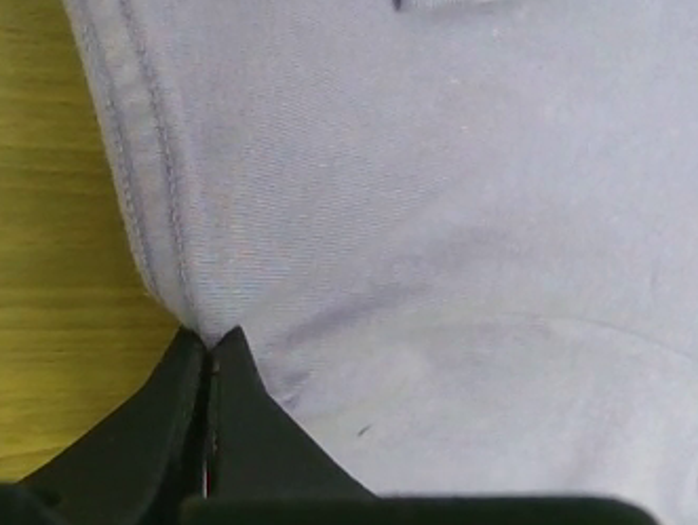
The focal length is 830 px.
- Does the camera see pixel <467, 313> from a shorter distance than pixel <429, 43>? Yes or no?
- no
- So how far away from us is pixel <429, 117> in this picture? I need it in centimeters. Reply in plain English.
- 19.8 centimetres from the camera.
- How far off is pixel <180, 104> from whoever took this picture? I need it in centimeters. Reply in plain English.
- 17.0 centimetres from the camera.
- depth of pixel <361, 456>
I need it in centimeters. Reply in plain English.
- Depth: 23.5 centimetres.
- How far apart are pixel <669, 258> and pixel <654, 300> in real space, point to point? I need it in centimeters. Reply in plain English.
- Looks like 1.3 centimetres.
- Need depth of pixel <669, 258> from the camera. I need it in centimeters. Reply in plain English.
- Pixel <669, 258> sits about 24.2 centimetres away.
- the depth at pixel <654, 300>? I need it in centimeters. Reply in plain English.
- It's roughly 24.6 centimetres from the lens.
